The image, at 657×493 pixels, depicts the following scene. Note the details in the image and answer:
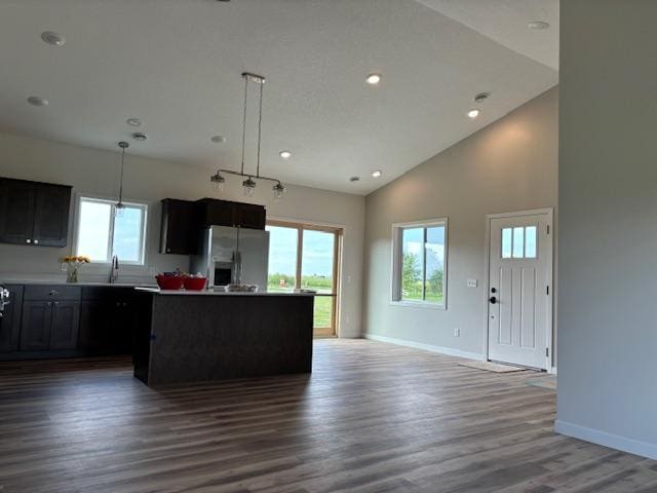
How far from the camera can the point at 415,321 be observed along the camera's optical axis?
8055 mm

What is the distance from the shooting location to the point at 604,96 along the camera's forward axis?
137 inches

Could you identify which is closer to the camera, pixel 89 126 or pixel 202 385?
pixel 202 385

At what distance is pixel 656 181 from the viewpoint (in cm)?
319

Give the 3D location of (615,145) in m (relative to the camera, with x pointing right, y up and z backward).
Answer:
(1.98, 0.70, -3.40)

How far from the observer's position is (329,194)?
351 inches

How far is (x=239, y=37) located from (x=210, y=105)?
4.22 ft

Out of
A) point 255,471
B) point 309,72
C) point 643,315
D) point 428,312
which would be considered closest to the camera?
point 255,471

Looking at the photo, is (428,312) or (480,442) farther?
(428,312)

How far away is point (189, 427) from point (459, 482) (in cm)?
182

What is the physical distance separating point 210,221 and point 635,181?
5.18m

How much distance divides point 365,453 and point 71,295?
448 cm

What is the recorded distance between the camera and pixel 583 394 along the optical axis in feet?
11.4

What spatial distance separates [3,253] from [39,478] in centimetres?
443

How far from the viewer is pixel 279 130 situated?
21.8 feet

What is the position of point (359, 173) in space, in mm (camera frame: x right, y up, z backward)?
(524, 1229, -8258)

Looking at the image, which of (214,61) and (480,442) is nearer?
(480,442)

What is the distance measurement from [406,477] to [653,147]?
8.52 feet

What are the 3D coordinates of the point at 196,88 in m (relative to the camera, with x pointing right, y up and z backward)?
(-1.46, 1.74, -5.46)

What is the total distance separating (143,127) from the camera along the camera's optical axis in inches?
243

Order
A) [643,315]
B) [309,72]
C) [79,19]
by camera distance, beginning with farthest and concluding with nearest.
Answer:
[309,72] > [79,19] > [643,315]

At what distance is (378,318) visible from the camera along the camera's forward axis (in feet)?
29.0

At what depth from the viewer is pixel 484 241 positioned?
7051 mm
